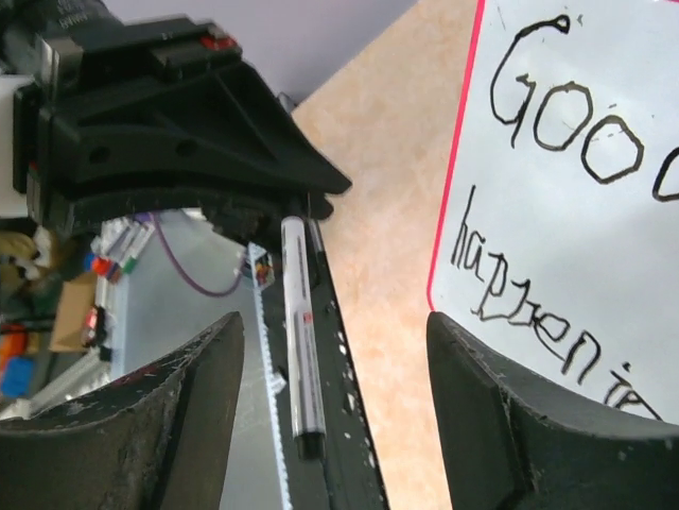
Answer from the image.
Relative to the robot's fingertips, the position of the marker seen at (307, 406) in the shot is lower.
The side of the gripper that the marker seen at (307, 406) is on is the left.
